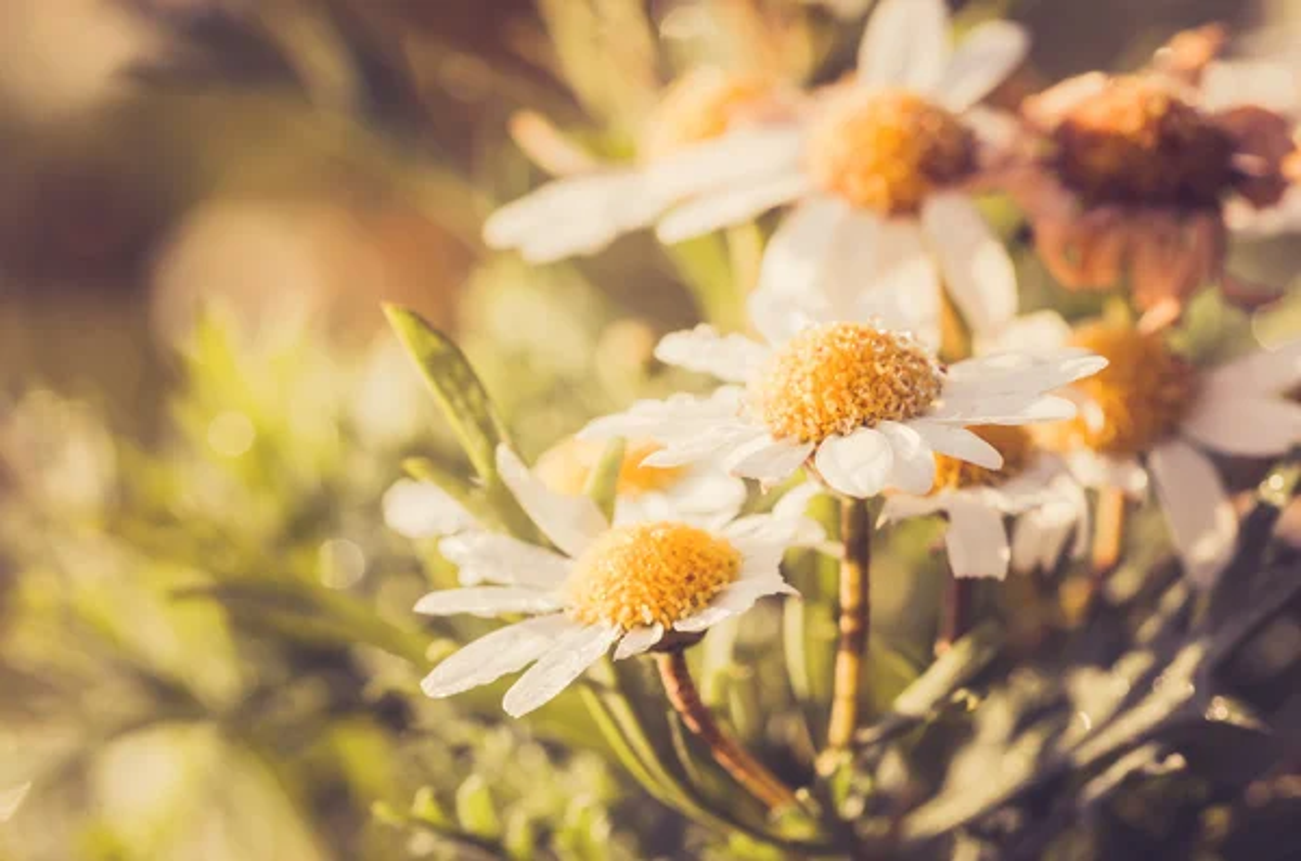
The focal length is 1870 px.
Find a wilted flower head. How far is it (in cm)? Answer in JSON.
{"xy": [1150, 176], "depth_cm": 14.5}
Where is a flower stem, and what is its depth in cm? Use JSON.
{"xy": [851, 623], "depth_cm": 12.4}
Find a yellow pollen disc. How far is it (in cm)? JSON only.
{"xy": [844, 382], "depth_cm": 12.4}
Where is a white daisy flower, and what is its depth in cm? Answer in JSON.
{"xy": [840, 400], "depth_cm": 12.3}
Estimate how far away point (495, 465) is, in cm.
13.1
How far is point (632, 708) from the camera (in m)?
0.126
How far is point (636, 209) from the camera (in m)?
0.160
